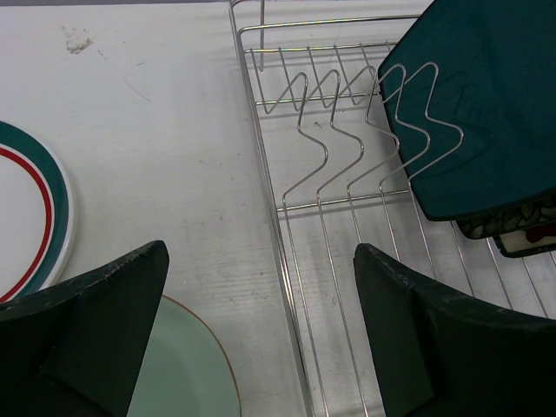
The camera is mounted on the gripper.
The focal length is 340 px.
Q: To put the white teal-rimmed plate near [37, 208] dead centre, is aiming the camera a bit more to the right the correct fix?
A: no
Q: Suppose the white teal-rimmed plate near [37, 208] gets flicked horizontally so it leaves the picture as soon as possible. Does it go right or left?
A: left
